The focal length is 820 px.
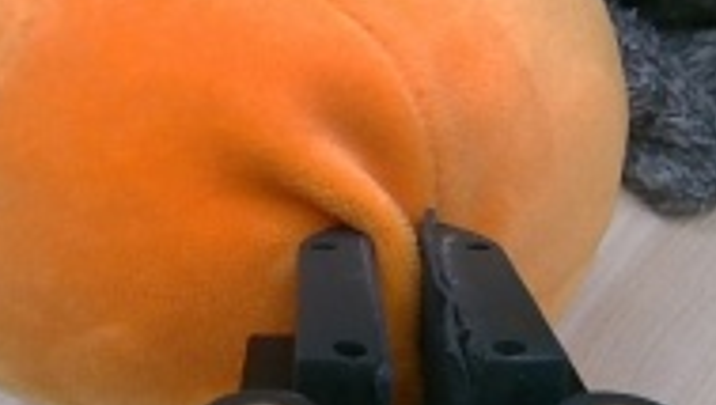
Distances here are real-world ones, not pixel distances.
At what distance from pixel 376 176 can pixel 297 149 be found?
0.011m

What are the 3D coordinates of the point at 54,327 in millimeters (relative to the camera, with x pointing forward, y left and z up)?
(118, 45, -18)

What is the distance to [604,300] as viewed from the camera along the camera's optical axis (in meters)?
0.196

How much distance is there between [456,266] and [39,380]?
71 millimetres

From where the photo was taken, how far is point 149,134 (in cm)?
9.4

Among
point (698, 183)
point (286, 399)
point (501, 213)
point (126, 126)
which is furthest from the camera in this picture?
point (698, 183)

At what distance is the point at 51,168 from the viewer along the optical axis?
0.345ft

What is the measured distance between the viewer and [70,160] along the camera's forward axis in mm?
103

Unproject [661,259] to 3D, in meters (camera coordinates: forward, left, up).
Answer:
(0.206, -0.075, -0.014)

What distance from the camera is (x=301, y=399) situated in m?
0.072

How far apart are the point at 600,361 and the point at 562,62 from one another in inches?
3.49

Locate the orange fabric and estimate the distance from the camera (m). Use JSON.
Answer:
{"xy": [403, 240], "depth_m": 0.098}

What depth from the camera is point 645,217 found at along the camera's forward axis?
21.5 centimetres

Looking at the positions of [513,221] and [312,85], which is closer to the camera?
[312,85]

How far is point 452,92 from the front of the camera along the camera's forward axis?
0.108 metres

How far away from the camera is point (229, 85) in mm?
95

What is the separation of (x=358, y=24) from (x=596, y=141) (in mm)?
42

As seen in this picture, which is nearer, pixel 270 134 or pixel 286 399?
pixel 286 399
